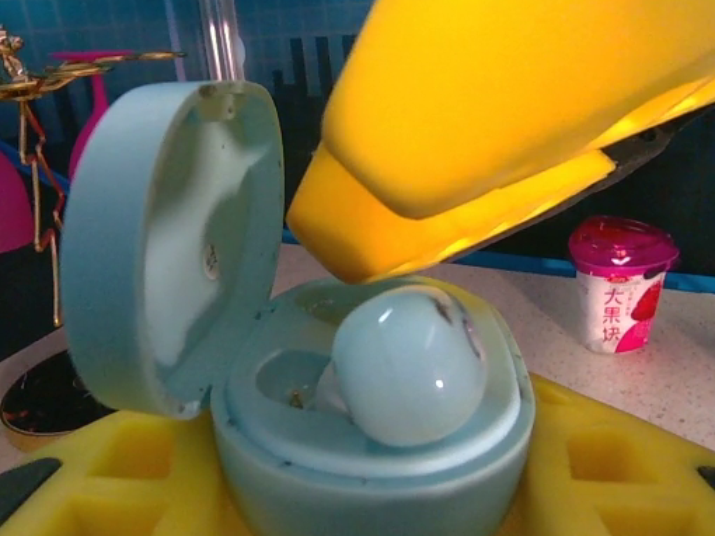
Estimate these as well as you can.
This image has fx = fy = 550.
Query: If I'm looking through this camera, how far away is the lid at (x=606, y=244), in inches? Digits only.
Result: 19.2
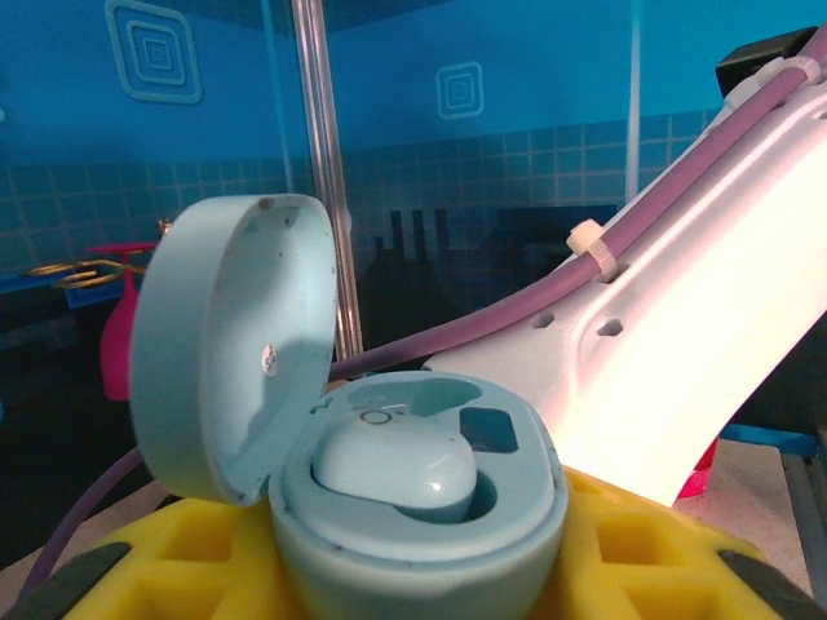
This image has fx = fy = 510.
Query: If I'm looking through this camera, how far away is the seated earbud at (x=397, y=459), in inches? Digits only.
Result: 2.3
